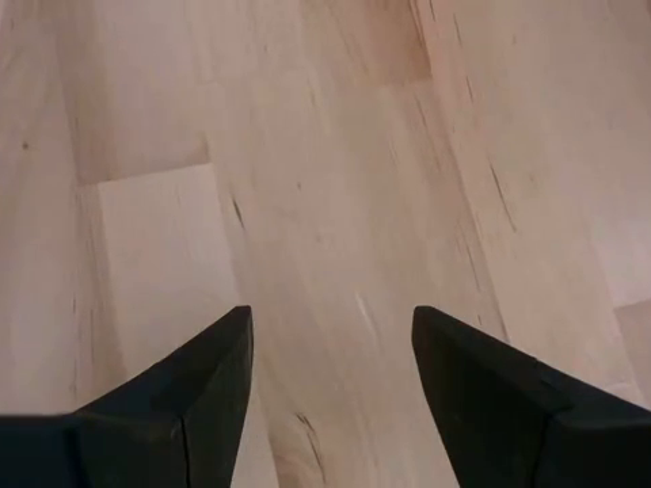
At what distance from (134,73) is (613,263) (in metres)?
0.197

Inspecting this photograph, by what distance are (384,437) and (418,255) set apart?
2.53 inches

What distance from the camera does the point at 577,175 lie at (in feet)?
0.599

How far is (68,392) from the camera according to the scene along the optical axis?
0.438 feet

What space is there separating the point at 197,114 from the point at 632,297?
0.181m

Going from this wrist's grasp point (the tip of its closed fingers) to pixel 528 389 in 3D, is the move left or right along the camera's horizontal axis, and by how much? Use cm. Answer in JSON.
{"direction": "right", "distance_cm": 2.6}

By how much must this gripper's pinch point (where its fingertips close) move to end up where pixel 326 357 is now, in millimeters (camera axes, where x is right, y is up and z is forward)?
(-4, -19, 41)

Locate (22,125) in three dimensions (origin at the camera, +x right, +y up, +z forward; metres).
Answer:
(-0.106, 0.041, 0.146)

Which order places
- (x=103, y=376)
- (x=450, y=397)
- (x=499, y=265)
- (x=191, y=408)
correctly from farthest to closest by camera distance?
1. (x=499, y=265)
2. (x=103, y=376)
3. (x=450, y=397)
4. (x=191, y=408)

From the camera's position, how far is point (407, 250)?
0.163m

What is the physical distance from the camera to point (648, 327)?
0.577 feet

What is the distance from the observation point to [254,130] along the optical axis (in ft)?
0.529

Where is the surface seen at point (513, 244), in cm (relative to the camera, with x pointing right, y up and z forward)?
(7.1, 0.0, 17.1)

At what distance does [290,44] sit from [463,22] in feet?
0.242

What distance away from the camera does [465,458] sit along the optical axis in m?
0.083

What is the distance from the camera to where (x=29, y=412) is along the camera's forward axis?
0.428 ft

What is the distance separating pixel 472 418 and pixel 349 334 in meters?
0.076

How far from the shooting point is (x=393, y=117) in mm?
172

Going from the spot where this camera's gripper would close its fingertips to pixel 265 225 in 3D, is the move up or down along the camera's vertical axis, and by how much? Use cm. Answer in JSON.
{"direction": "up", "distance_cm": 2.6}

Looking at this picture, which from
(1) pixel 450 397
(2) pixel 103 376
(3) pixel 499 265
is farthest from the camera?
(3) pixel 499 265

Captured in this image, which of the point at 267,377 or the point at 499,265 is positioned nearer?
the point at 267,377

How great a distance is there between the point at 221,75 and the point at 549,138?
0.436 feet

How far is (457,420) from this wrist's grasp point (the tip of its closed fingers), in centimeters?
3.5

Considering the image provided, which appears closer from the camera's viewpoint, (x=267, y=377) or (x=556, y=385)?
(x=556, y=385)

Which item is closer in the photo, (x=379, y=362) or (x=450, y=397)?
(x=450, y=397)

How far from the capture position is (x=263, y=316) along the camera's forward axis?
149mm

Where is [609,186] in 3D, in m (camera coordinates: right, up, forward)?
(0.115, 0.023, 0.184)
